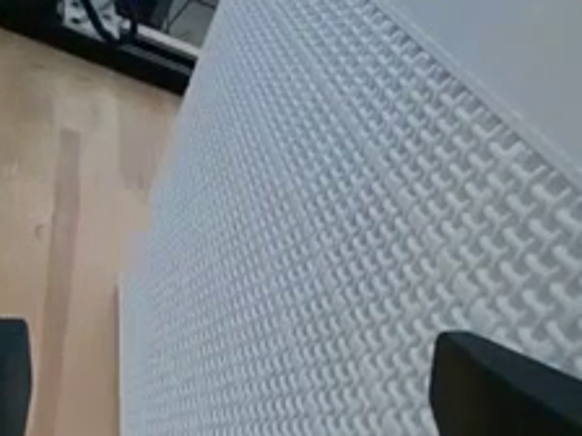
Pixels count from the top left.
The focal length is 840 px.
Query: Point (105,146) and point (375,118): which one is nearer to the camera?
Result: point (375,118)
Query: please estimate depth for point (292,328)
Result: 0.221 m
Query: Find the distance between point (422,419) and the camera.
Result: 0.156 m
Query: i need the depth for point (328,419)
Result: 0.190 m
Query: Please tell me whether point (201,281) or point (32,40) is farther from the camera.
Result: point (32,40)
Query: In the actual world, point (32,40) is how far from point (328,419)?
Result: 0.567 m
